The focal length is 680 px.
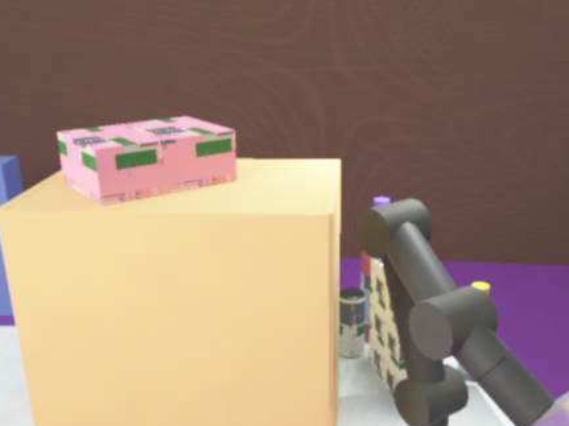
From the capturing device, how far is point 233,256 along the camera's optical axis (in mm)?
815

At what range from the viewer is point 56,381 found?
2.934 ft

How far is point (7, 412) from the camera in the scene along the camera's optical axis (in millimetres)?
1194

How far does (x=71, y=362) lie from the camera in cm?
88.3

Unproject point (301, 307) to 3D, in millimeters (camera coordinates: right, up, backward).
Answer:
(21, -116, -826)

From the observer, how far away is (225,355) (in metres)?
0.857

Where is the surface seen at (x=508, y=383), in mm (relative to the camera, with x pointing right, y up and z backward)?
(264, -200, -786)

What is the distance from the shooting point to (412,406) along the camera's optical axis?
3.191 feet

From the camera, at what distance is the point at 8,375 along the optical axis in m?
1.314

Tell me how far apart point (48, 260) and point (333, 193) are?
36.1cm

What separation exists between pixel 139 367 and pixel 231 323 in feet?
0.458

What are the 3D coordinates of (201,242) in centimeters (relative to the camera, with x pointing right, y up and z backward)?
(-9.8, -3.5, -81.4)

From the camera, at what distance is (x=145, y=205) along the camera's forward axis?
0.840 meters

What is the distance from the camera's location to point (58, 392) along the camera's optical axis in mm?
899
